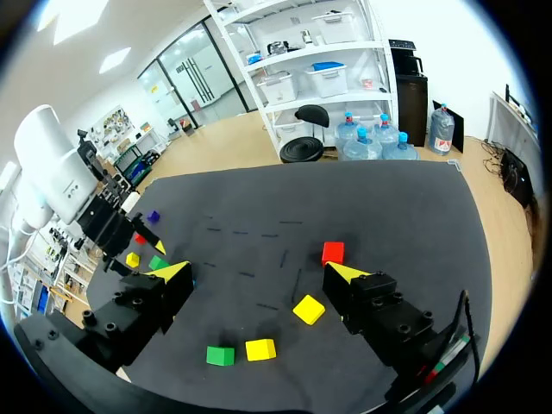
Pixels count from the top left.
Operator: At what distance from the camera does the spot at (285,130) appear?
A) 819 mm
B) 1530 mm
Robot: B
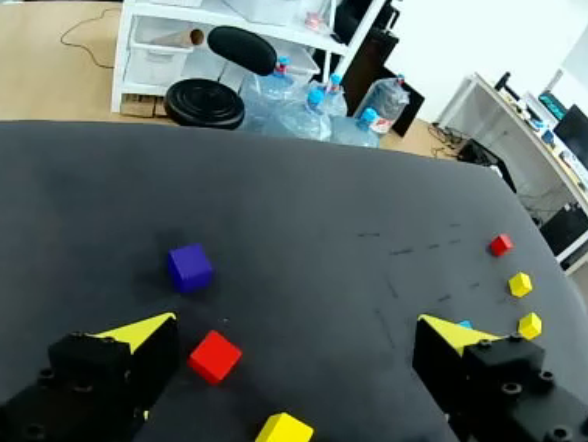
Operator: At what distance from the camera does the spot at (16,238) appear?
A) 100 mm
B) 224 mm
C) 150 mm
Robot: B
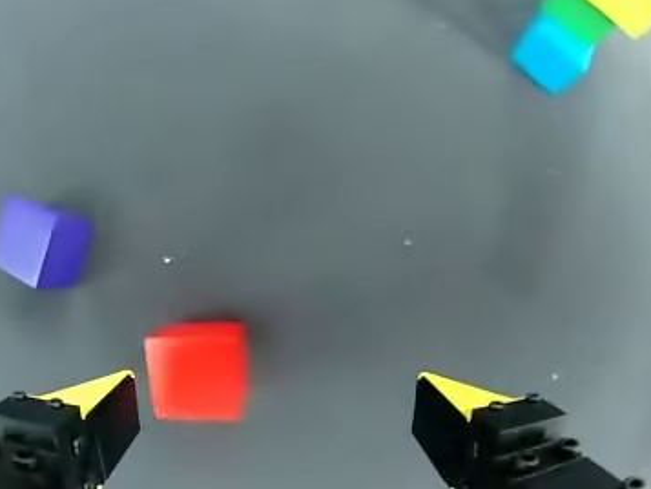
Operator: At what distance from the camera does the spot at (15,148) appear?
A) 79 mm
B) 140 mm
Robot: B
